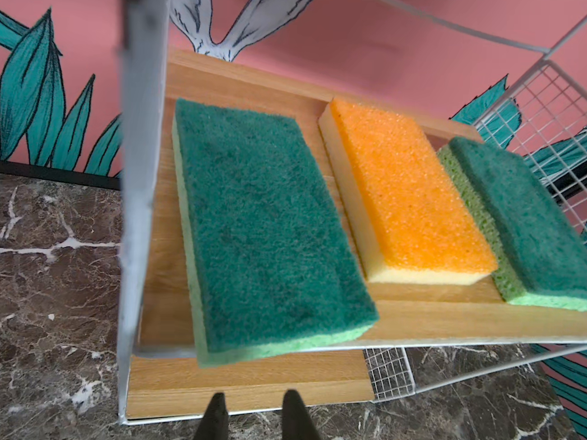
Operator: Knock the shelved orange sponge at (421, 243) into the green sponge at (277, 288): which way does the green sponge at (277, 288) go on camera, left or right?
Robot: left
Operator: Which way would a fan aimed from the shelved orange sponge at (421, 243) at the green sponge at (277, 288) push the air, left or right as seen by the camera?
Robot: left
